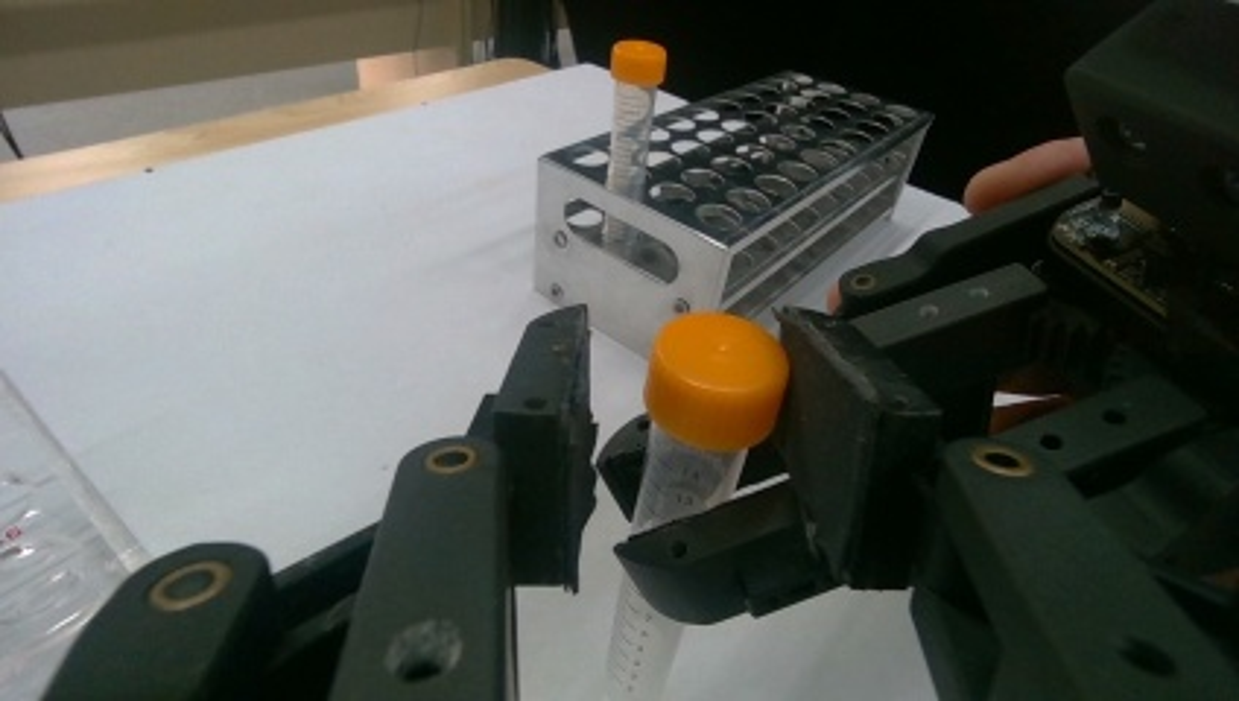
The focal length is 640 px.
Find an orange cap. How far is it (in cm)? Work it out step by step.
Pixel: (717, 384)
Opposite edges: (649, 364), (782, 398)
Apparent size = sqrt((782 - 649)^2 + (398 - 364)^2) = 137 px
Real size: about 2.0 cm
Depth = focal length * real size / apparent size = 640 * 2.0 / 137 = 9.3 cm
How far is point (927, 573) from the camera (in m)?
0.071
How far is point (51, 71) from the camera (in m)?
1.185
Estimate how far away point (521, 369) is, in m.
0.087
